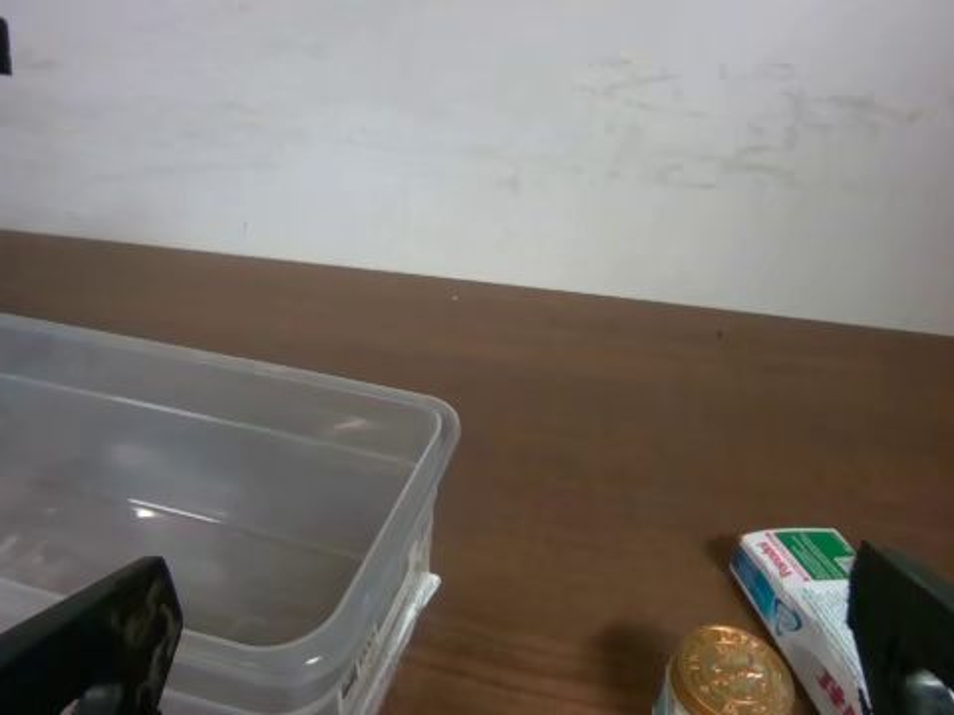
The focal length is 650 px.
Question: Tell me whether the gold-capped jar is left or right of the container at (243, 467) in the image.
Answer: right

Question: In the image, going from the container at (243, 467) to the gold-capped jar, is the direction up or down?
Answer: down

